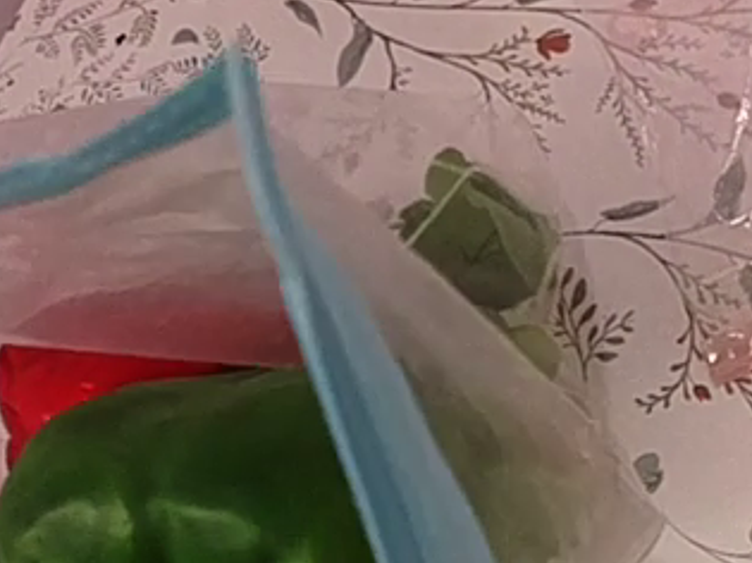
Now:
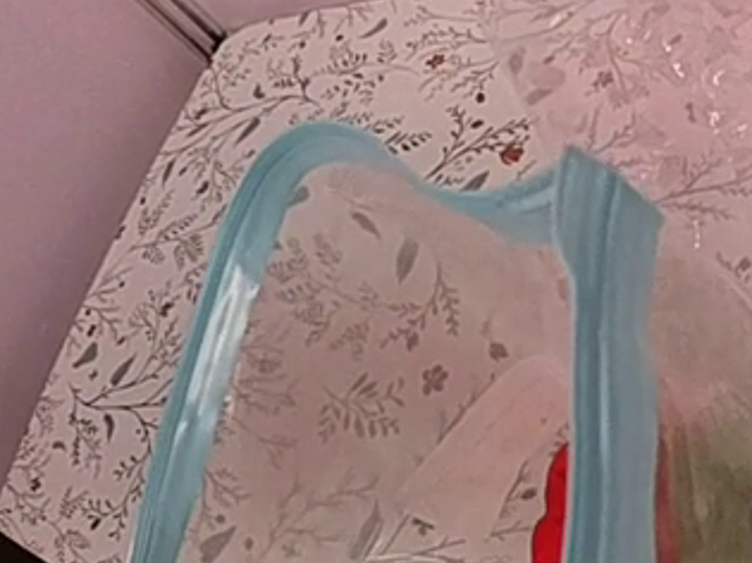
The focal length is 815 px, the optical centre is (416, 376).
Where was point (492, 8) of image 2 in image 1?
out of view
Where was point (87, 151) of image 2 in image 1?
out of view
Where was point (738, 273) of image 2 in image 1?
out of view
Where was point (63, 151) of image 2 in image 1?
out of view
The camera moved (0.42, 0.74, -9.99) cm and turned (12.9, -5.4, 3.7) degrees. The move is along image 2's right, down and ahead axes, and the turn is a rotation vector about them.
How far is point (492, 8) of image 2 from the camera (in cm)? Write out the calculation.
Match in image 1: out of view, so can't triangulate
Estimated depth ≈ 55.2 cm
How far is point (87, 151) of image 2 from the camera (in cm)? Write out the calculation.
Match in image 1: out of view, so can't triangulate
Estimated depth ≈ 71.9 cm
